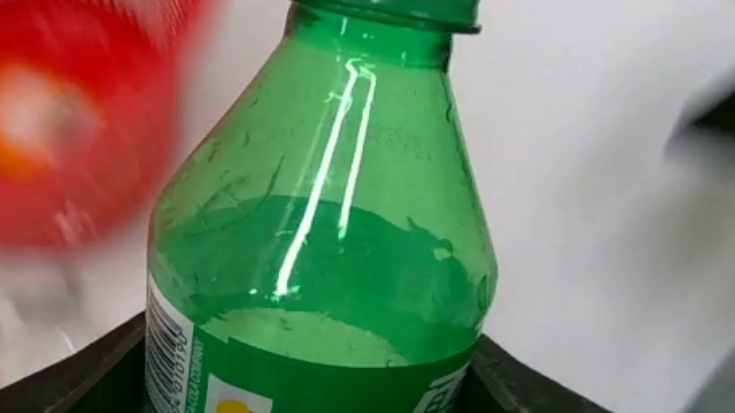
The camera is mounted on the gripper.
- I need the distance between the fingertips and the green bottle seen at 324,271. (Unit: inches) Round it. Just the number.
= 3
